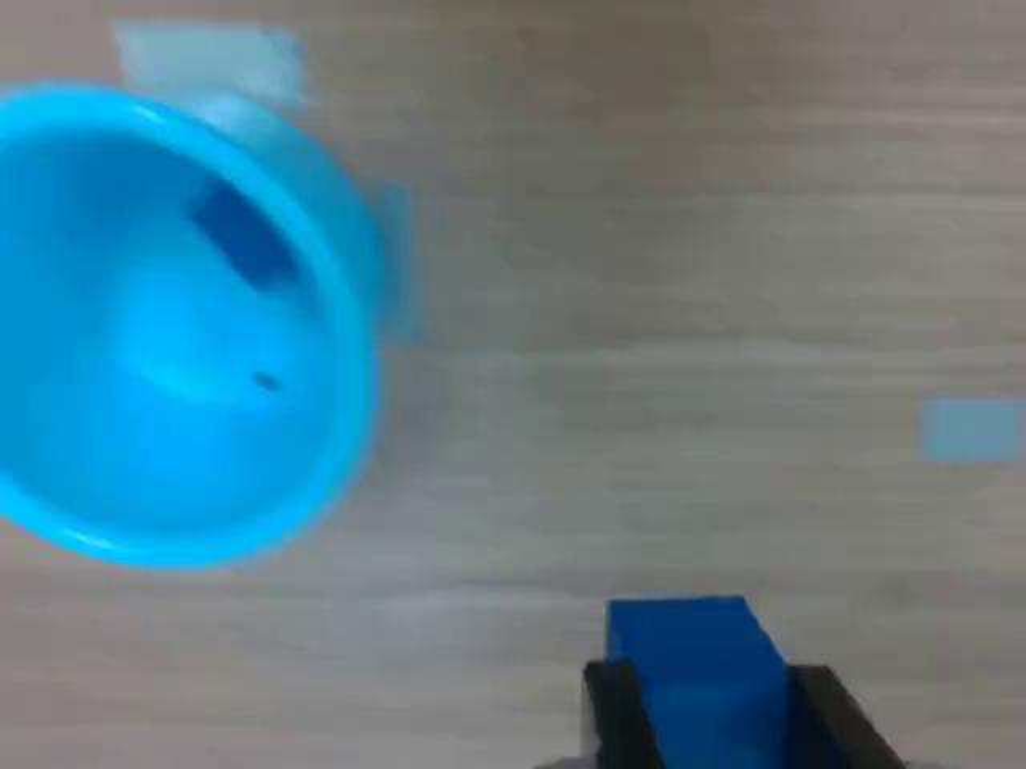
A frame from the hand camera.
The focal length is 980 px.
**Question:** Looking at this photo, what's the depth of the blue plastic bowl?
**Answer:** Roughly 26.6 cm from the viewpoint.

